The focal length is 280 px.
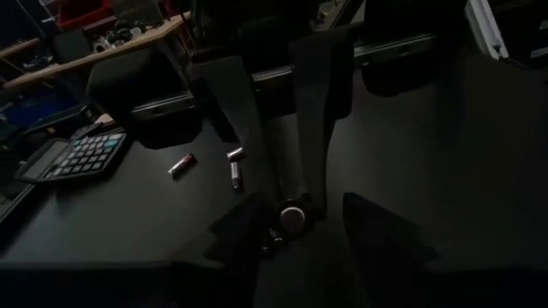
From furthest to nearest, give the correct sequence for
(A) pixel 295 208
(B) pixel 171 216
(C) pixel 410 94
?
(C) pixel 410 94
(B) pixel 171 216
(A) pixel 295 208

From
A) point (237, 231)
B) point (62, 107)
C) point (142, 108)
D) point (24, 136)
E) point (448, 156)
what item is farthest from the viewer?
point (62, 107)

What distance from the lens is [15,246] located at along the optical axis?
0.38 metres

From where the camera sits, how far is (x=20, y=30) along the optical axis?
9.497ft

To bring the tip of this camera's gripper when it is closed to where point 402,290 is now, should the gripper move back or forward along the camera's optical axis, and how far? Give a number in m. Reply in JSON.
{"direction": "back", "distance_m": 0.043}

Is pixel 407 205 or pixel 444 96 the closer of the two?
pixel 407 205

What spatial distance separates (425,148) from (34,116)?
3327 mm

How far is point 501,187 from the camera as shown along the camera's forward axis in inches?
8.88

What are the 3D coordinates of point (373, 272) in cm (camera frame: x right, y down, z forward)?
(2.9, 3.4, 8.2)

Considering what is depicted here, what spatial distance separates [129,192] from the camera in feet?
1.28

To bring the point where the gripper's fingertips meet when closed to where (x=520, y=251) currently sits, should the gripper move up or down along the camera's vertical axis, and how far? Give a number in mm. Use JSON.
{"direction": "down", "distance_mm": 45}

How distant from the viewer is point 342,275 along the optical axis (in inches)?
8.34

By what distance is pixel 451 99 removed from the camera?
1.082ft

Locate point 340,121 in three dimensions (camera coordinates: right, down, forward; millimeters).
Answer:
(85, -45, 365)

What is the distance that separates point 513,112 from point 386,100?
0.438ft

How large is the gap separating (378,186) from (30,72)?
11.134ft

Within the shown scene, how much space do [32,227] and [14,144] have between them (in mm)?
2278

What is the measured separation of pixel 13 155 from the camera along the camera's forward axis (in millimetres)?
2082

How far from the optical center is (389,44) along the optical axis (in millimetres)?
148

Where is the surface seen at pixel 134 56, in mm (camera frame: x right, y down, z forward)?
(-74, -52, 143)

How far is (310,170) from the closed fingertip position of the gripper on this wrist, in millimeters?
15

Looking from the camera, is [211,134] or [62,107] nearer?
[211,134]

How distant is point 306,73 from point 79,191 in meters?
0.47

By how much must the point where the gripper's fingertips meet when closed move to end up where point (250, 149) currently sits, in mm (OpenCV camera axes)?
(-21, -22, 12)

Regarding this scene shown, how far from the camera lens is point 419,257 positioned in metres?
0.06

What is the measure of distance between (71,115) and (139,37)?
78.8 cm

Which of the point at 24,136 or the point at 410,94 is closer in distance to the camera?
the point at 410,94
